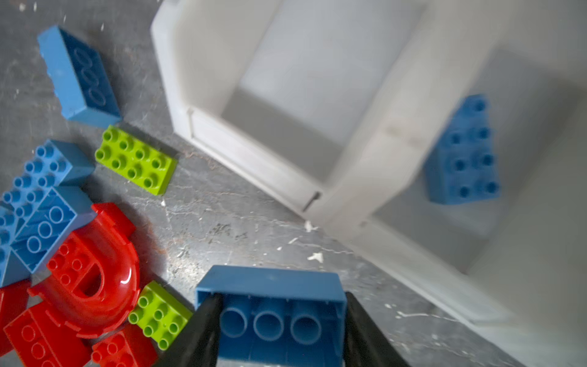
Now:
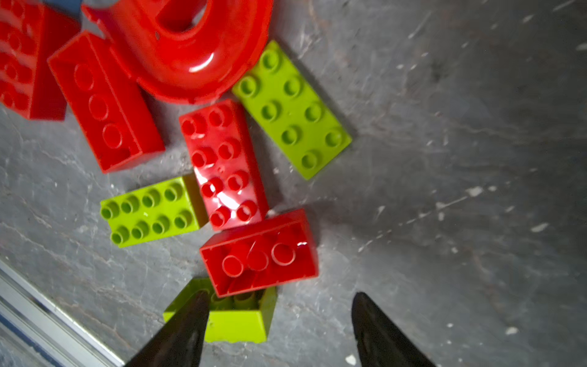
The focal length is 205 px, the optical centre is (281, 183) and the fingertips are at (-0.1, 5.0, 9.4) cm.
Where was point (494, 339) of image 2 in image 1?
out of view
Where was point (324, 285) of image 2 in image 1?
out of view
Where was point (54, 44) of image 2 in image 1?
[9, 318]
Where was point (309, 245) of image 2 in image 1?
out of view
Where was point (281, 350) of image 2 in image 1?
out of view
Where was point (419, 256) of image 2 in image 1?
out of view
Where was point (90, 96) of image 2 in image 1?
[32, 346]
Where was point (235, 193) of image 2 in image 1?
out of view
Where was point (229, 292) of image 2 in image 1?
out of view
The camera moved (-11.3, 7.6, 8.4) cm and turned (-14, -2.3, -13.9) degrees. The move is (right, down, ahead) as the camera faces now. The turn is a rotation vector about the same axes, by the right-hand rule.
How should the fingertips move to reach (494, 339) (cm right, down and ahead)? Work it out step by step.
Same point in image 1: out of view, so can't triangulate
Depth ~ 12.5 cm
Right of the camera ~ 13.0 cm
Down from the camera ~ 8.9 cm
From the fingertips = (right, down, depth) - fingertips = (13.0, 8.9, 12.5) - (-0.1, 5.0, 9.4) = (13.1, 3.9, 3.1) cm
Would closing now pinch that exact spot? no
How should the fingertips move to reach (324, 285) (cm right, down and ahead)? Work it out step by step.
Same point in image 1: out of view, so can't triangulate
Depth ~ 13.8 cm
Right of the camera ~ 2.9 cm
Down from the camera ~ 6.4 cm
From the fingertips = (right, down, depth) - fingertips = (2.9, 6.4, 13.8) - (-0.1, 5.0, 9.4) = (3.0, 1.4, 4.4) cm
Would closing now pinch that exact spot? no
